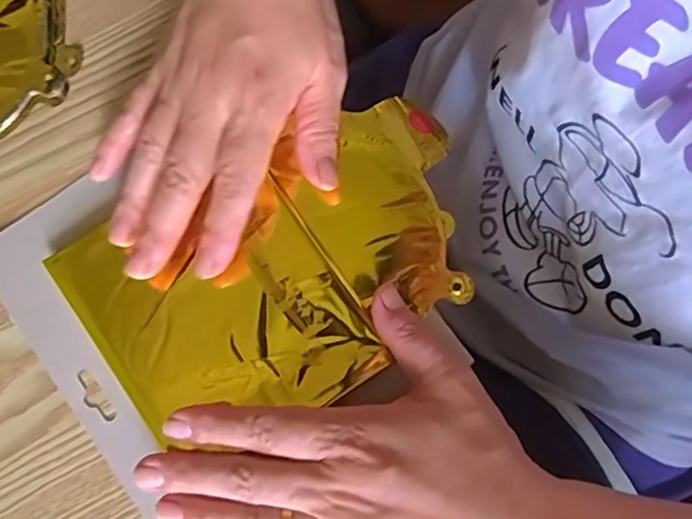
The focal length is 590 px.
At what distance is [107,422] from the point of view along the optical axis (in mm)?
279

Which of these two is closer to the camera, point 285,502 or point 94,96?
point 285,502

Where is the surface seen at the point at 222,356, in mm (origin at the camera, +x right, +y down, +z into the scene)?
(-57, 45, 276)

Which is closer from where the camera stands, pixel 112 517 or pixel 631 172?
pixel 631 172

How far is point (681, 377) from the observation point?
0.35 metres

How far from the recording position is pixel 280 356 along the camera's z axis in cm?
27.5

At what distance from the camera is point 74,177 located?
30.5 cm

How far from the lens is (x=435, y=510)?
0.744ft

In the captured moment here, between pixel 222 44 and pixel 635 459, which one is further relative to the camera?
pixel 635 459

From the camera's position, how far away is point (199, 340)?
10.90 inches

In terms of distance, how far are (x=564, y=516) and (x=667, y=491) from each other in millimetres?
280

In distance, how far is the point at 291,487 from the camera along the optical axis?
0.24m

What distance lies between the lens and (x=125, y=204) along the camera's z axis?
27.6 cm

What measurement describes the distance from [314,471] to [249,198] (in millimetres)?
119

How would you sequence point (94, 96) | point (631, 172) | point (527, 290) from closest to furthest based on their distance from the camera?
point (631, 172), point (94, 96), point (527, 290)

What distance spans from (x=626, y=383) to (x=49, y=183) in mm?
352

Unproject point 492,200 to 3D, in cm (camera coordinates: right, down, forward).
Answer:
(9.1, -3.7, 36.3)

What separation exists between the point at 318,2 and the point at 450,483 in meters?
0.21

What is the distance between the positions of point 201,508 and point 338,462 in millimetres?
64

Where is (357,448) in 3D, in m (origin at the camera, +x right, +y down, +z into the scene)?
(0.005, 0.077, 0.238)

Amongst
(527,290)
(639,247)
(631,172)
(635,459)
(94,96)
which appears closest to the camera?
(631,172)

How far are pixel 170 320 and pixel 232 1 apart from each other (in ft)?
0.48

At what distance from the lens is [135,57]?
1.042 feet
